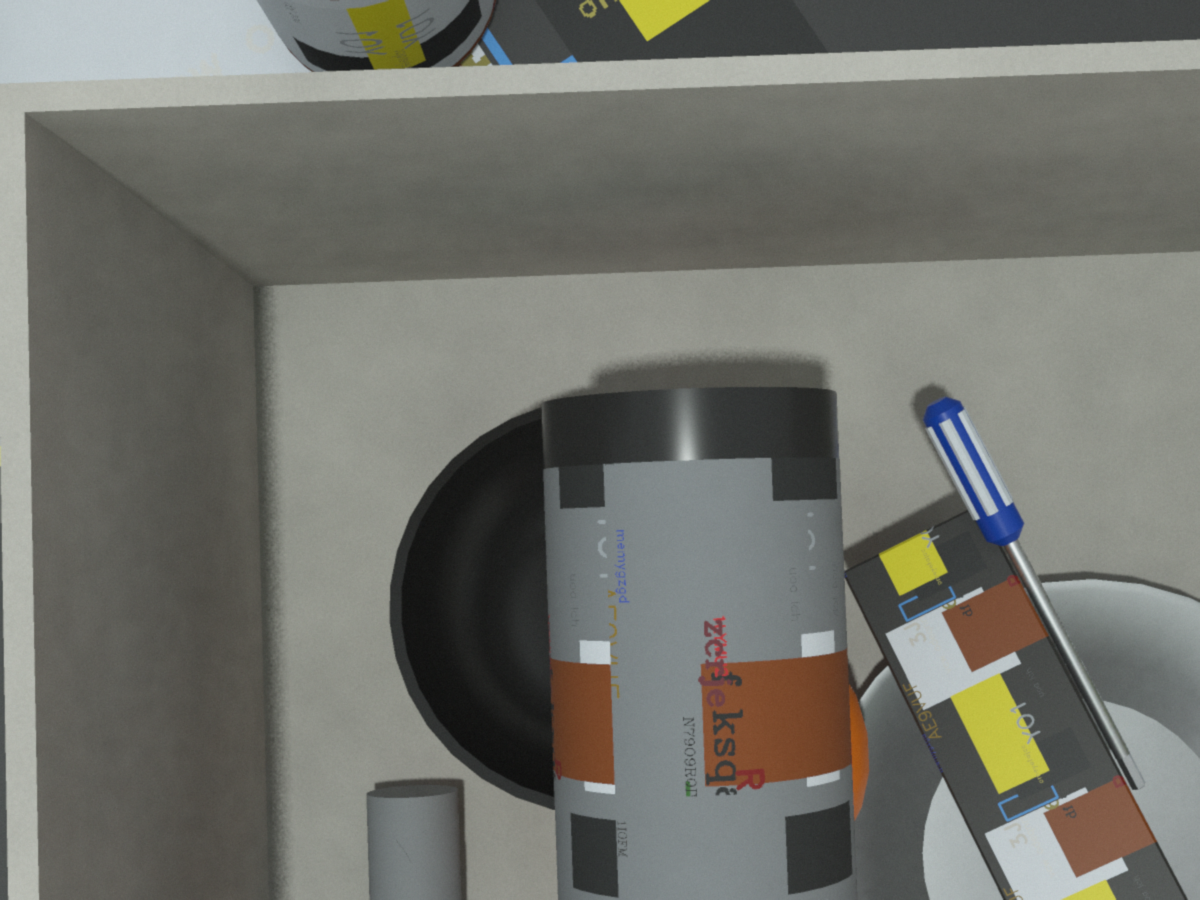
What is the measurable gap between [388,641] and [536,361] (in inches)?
3.87

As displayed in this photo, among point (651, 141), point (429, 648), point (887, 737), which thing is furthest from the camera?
point (887, 737)

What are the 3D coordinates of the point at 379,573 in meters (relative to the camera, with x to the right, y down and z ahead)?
(-0.068, 0.038, 0.539)

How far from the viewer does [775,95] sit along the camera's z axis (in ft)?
1.102

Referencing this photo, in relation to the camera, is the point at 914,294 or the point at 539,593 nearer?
the point at 539,593

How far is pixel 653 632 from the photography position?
362mm

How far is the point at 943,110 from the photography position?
1.157 ft

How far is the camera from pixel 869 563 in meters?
0.487

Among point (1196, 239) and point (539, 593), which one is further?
point (1196, 239)

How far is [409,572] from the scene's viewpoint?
0.447 meters

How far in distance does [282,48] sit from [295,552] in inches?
6.30

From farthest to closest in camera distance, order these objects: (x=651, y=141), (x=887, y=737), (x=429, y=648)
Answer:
1. (x=887, y=737)
2. (x=429, y=648)
3. (x=651, y=141)

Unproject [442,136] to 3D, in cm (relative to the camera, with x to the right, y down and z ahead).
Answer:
(-3.3, -6.5, 35.9)

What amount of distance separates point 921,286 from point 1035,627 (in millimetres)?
125

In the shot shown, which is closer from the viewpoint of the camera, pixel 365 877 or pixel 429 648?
pixel 429 648

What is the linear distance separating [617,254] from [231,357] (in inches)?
4.60

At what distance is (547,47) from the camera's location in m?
0.552

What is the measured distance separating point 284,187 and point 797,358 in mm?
198

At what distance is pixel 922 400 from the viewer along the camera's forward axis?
542 mm

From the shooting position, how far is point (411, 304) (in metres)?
0.544

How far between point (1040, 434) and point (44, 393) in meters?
0.321

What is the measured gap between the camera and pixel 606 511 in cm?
36.7

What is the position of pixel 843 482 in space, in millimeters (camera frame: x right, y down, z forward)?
(76, 10, 541)
